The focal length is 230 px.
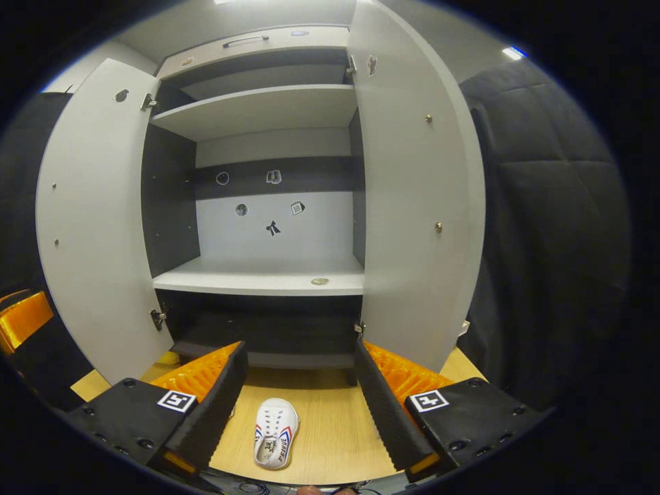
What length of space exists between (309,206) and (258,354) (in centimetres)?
48.0

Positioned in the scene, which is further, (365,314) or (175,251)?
(175,251)

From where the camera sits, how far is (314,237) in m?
0.667

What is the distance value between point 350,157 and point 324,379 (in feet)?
2.313

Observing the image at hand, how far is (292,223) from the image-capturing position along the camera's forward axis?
653 millimetres

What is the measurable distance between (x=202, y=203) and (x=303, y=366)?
24.18 inches

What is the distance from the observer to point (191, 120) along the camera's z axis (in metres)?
0.378

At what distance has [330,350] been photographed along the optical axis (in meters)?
0.425

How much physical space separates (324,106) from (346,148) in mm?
203

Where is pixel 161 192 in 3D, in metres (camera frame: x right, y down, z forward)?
(-0.413, -0.161, 0.412)

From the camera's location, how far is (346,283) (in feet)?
1.324

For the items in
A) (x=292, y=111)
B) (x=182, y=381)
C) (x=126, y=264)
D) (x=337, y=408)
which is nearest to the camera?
(x=182, y=381)

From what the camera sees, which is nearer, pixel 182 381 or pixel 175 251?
pixel 182 381

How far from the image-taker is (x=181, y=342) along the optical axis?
1.282 ft

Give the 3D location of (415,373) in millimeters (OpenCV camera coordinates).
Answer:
(49, 76, 94)

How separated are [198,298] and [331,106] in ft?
2.311

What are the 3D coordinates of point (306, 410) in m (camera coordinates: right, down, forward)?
(-0.034, 0.387, 0.335)

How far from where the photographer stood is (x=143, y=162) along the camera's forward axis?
12.40 inches

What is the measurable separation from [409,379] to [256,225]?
63.5 cm

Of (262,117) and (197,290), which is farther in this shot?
(262,117)

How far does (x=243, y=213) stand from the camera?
0.632m

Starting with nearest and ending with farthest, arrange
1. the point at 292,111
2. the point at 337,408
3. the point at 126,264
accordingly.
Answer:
the point at 126,264, the point at 337,408, the point at 292,111

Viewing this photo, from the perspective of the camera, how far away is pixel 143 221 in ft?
1.132
